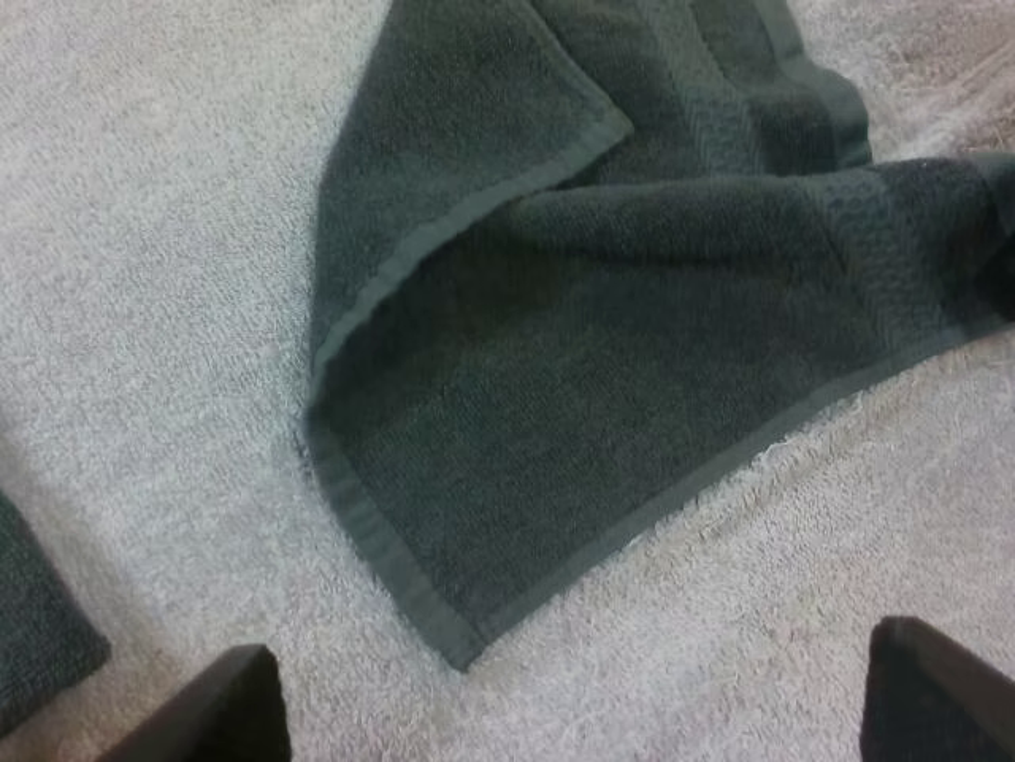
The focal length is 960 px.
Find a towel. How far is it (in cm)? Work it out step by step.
Location: (619, 246)
Edge pixels: (309, 411), (837, 76)
Apparent span = √((837 - 309)² + (411 - 76)²) = 625 px
True span ≈ 21.6 cm
Distance = focal length × true span / apparent span = 960 × 21.6 / 625 = 33.2 cm
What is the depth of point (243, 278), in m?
0.307
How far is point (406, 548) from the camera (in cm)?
29.0
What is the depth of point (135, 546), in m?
0.284
